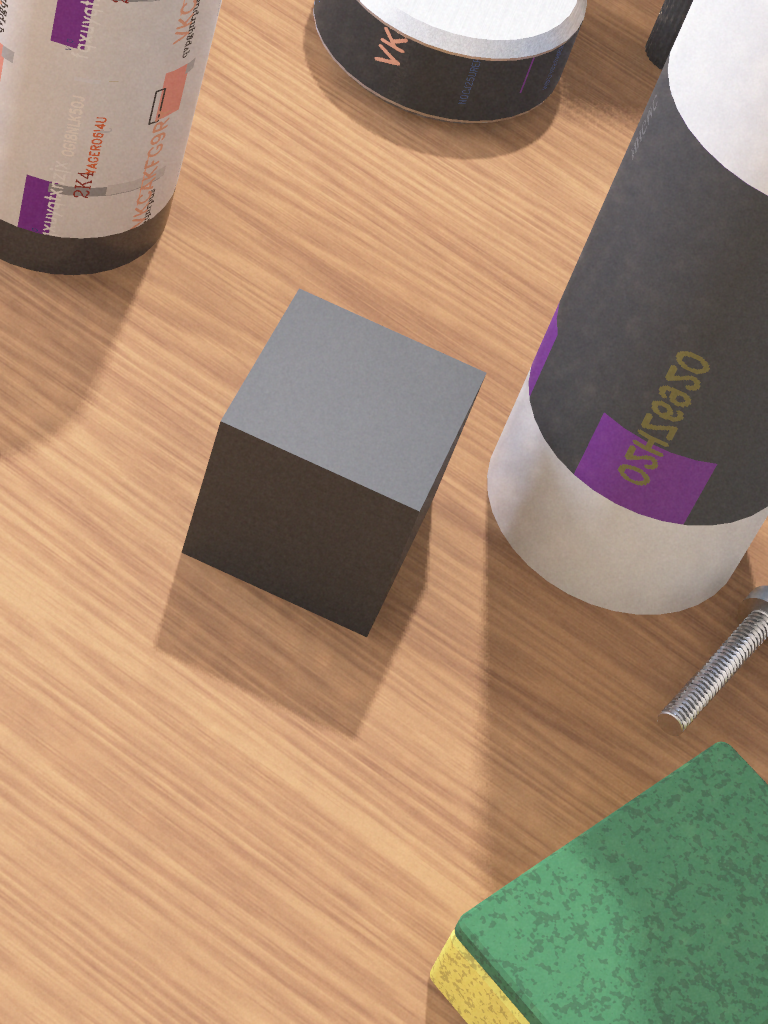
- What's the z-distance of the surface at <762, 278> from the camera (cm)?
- Close to 53cm.
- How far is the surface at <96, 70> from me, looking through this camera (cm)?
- That's 59cm.
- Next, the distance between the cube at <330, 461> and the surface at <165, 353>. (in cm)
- Around 10cm.
